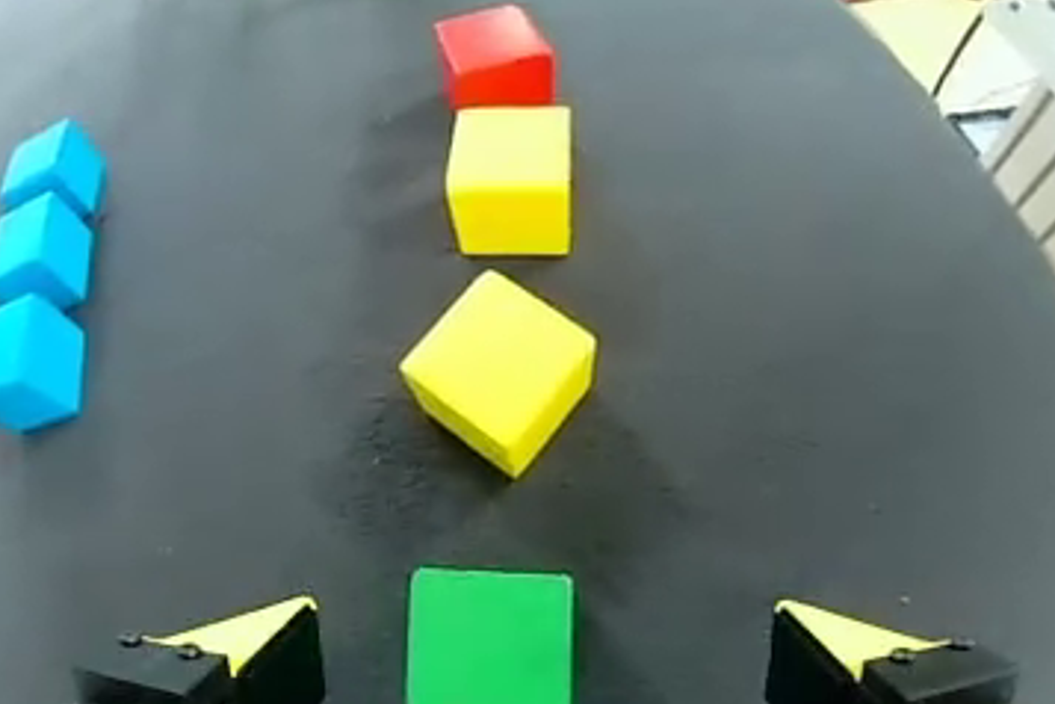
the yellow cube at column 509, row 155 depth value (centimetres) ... 15
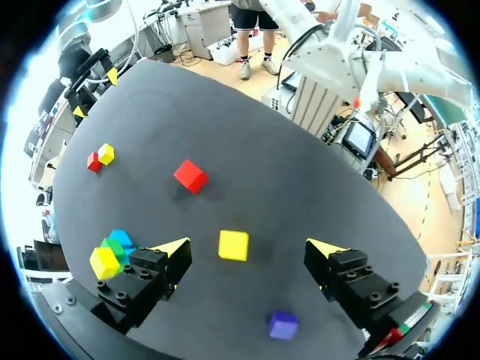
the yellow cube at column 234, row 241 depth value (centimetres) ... 17
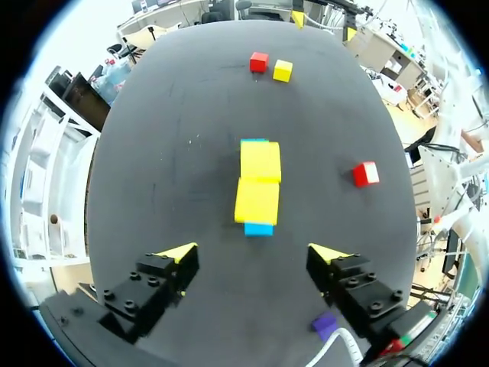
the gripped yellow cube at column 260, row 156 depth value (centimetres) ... 12
